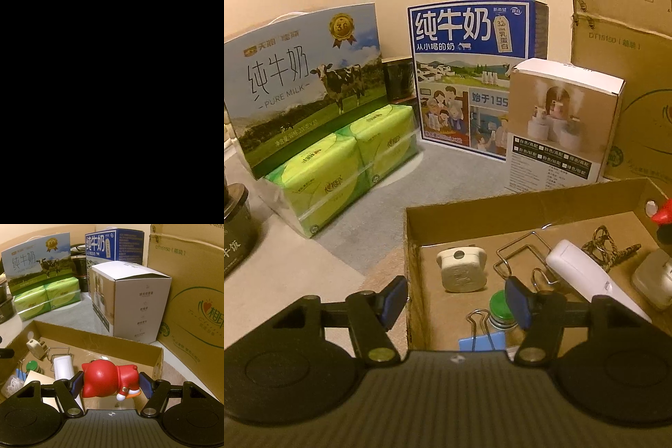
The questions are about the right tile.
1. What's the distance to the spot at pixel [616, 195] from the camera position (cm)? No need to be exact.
29 cm from the camera.
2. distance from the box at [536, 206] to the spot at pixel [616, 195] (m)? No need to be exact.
About 0.13 m.
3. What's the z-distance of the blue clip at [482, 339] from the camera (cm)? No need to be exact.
That's 20 cm.
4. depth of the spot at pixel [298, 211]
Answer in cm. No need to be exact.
It's roughly 29 cm from the lens.
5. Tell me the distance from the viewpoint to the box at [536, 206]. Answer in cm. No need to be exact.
Around 28 cm.
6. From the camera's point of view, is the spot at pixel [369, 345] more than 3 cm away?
yes
